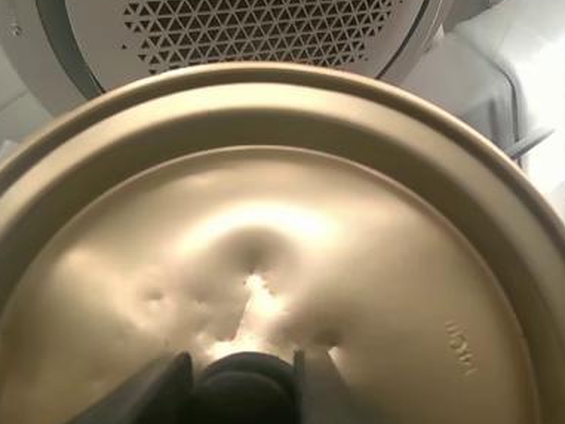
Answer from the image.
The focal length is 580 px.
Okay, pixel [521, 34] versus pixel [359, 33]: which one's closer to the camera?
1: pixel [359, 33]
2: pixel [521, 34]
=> 1
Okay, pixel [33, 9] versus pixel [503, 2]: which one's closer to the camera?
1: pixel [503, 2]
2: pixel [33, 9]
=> 2
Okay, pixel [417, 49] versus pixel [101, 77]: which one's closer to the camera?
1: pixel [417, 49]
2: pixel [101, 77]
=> 2
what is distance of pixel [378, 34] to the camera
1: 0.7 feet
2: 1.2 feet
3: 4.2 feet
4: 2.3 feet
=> 3
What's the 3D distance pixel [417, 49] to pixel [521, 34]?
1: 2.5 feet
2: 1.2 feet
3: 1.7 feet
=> 1
